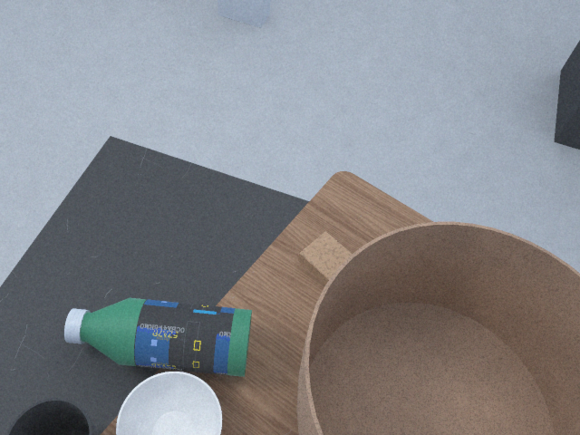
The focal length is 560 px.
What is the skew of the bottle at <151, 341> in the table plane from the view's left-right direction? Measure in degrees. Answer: 4
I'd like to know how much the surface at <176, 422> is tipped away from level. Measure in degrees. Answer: 0
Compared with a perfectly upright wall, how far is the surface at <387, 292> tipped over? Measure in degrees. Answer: 6
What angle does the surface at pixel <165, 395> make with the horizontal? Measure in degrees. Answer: 45
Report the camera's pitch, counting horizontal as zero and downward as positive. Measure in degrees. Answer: 56
